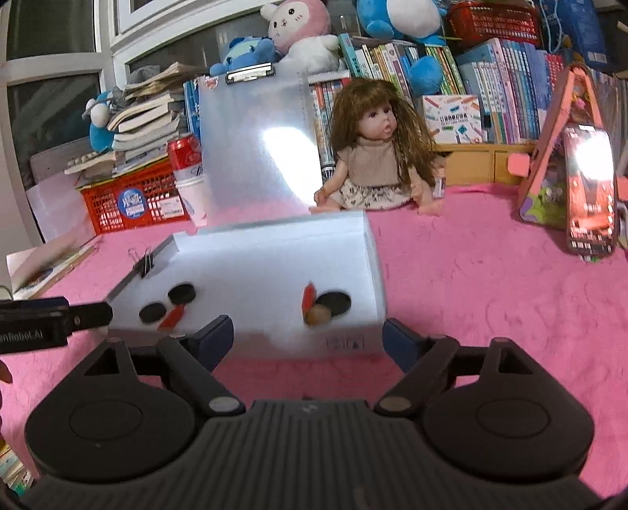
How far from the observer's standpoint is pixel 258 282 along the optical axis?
324 millimetres

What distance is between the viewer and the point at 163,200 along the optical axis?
0.606 meters

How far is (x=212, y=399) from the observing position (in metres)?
0.057

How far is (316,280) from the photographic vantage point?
12.21 inches

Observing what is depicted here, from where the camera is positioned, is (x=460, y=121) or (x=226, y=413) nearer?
(x=226, y=413)

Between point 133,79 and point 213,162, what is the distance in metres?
0.404

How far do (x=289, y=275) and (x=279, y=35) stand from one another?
0.561 m

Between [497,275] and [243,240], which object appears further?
[243,240]

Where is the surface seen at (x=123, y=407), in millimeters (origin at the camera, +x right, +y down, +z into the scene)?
(-41, 34, 47)

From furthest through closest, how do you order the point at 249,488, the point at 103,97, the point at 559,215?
1. the point at 103,97
2. the point at 559,215
3. the point at 249,488

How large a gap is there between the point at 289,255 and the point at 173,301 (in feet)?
0.499

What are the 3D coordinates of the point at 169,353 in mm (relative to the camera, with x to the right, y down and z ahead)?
(-42, 31, 77)

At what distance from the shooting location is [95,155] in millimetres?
583

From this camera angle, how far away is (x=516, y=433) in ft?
0.127

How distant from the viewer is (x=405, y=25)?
0.444 m

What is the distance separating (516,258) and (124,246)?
2.238 ft

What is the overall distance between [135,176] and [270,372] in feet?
1.960

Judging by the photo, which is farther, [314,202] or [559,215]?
[314,202]

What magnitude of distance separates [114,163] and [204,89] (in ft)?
0.982

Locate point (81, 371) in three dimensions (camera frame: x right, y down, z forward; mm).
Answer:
(-65, 35, 59)

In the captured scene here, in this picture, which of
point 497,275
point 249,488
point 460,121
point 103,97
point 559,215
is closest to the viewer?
point 249,488

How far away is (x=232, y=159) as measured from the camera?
0.520 metres

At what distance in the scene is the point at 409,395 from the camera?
0.195ft
